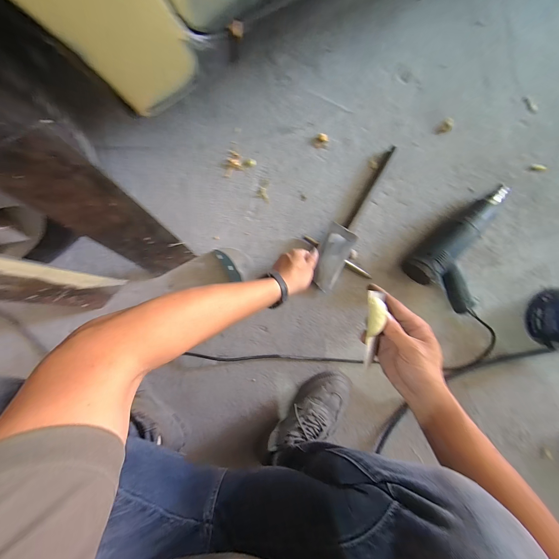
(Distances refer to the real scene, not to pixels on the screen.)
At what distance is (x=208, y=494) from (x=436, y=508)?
0.293 metres

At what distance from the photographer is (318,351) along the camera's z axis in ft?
1.826

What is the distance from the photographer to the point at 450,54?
531 mm

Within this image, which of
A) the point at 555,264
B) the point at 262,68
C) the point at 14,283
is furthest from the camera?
the point at 555,264

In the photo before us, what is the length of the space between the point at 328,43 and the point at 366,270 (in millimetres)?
502

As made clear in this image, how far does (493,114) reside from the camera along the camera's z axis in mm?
528

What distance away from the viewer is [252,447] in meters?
0.541

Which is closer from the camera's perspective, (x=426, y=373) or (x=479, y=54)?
(x=426, y=373)

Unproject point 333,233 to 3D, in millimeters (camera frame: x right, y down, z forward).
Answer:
(115, -98, 510)

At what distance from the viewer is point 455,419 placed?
29.2cm

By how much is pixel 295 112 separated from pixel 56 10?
0.441 m

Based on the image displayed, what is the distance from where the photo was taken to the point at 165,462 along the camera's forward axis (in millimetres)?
326

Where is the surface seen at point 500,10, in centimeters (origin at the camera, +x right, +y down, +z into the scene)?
(45.7, -55.6, 49.0)

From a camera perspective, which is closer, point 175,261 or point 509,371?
point 175,261

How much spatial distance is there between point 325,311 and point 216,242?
292 millimetres

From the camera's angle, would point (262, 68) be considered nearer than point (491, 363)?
Yes

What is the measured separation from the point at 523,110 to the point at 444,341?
1.774ft

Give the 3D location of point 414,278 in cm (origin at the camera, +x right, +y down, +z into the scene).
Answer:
(30.3, -0.2, 53.2)

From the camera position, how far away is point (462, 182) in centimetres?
54.0

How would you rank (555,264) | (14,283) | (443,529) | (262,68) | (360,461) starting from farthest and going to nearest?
1. (555,264)
2. (262,68)
3. (14,283)
4. (360,461)
5. (443,529)

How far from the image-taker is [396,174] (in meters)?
0.542

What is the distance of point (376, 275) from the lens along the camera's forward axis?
55.1 cm

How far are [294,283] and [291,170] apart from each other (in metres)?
0.284
